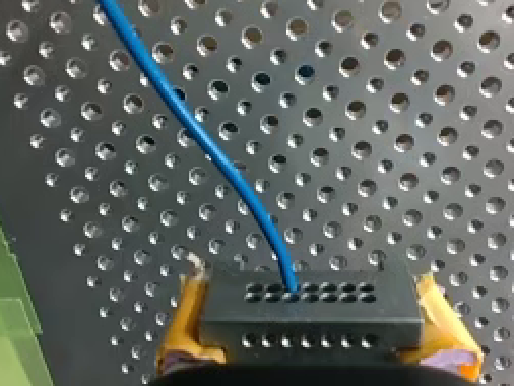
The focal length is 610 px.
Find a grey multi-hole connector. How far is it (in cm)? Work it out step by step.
Location: (346, 322)
Edge pixels: (204, 313), (419, 313)
Span in pixels = 419 - 204 = 215 px
Physical span: about 4.0 cm
Distance = focal length * physical span / span in pixels = 610 * 4.0 / 215 = 11.3 cm
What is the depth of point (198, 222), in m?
0.31
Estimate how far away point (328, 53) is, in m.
0.27
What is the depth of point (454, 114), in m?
0.28
